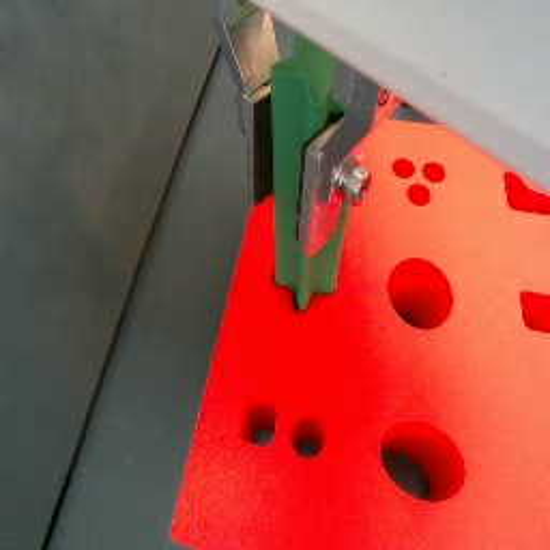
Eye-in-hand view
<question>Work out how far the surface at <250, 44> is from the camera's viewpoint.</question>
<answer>It's roughly 0.120m from the lens.</answer>
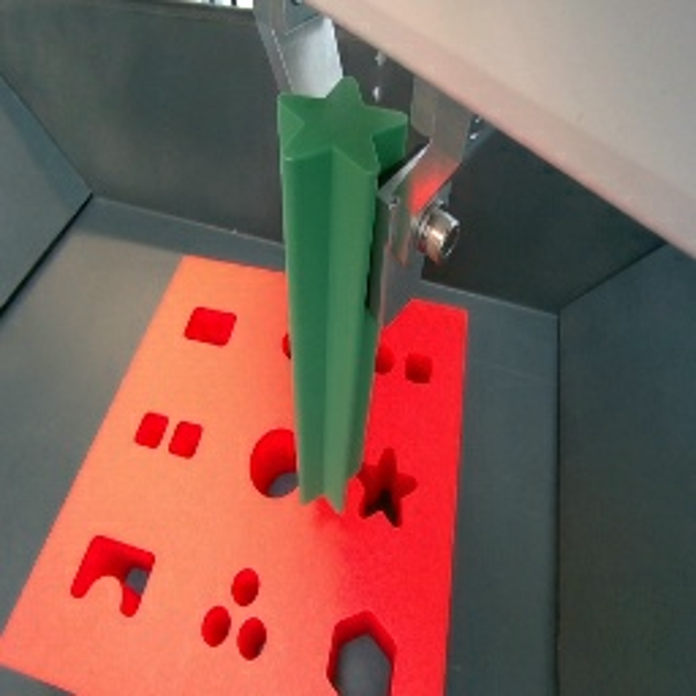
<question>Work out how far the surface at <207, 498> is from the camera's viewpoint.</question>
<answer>It's roughly 0.253m from the lens.</answer>
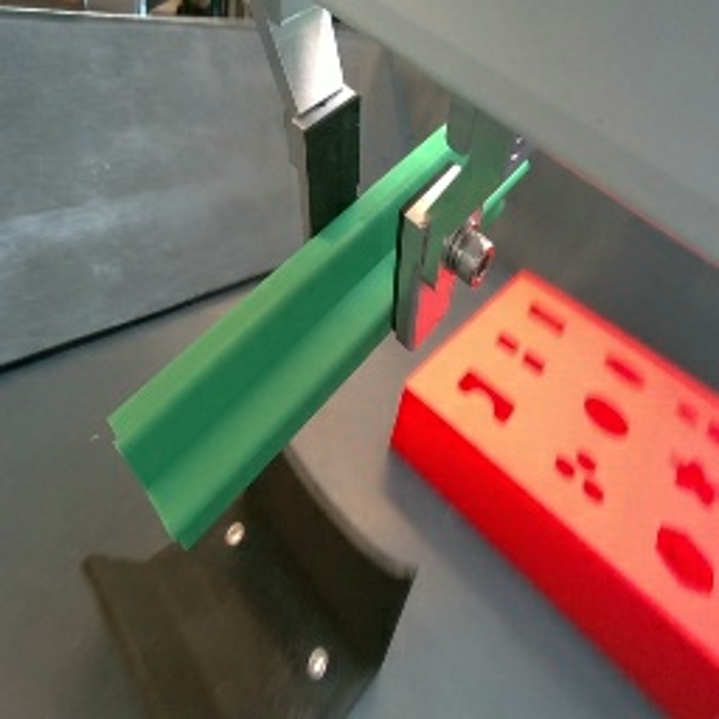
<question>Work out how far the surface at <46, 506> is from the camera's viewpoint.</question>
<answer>It's roughly 0.263m from the lens.</answer>
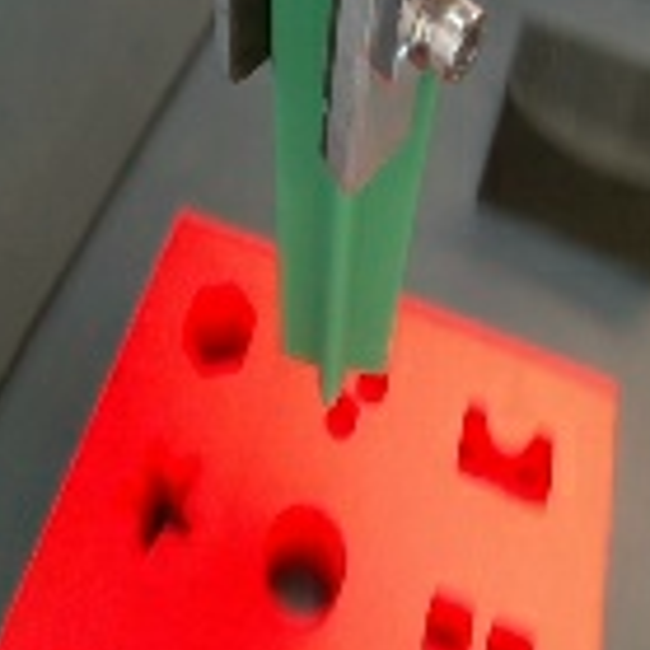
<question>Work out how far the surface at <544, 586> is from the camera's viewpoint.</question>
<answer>It's roughly 0.324m from the lens.</answer>
